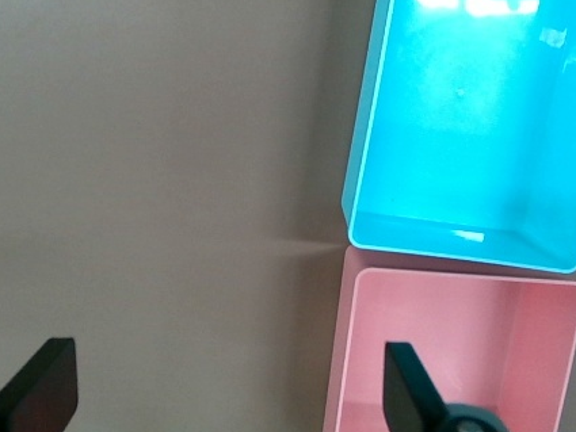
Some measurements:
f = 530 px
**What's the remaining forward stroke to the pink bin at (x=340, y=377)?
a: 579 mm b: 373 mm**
b

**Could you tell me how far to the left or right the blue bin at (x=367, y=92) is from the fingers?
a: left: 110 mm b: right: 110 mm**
b

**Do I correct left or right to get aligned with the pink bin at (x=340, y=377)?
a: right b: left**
a

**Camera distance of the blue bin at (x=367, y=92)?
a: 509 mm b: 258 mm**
a

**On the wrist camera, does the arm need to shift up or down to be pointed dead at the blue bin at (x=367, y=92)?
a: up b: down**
a

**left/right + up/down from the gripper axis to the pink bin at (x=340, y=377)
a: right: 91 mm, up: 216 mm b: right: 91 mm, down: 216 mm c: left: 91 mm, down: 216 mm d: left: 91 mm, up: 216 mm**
b

